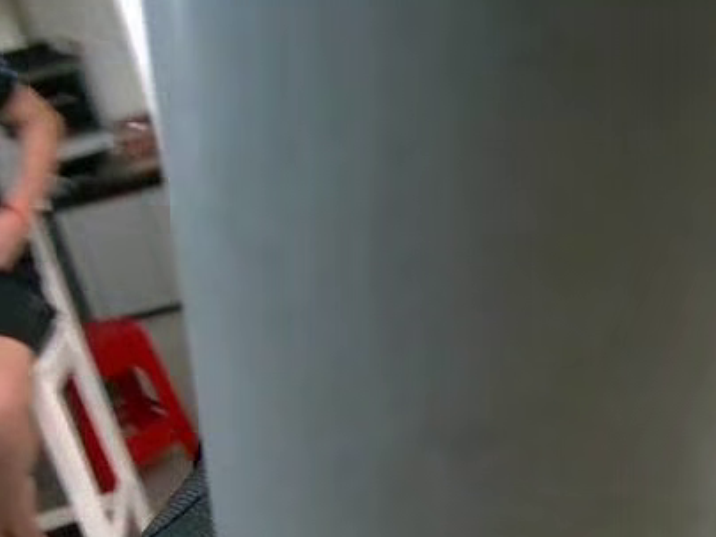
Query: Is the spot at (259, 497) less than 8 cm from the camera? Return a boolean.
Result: true
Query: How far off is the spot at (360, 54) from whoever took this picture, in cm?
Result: The spot at (360, 54) sits about 4 cm away.
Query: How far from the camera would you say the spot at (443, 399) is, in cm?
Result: The spot at (443, 399) sits about 5 cm away.
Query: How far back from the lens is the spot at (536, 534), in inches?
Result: The camera is 2 in from the spot at (536, 534).
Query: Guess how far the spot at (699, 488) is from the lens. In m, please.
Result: Close to 0.05 m.
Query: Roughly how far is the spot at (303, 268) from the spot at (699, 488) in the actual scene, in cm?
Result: About 3 cm apart.
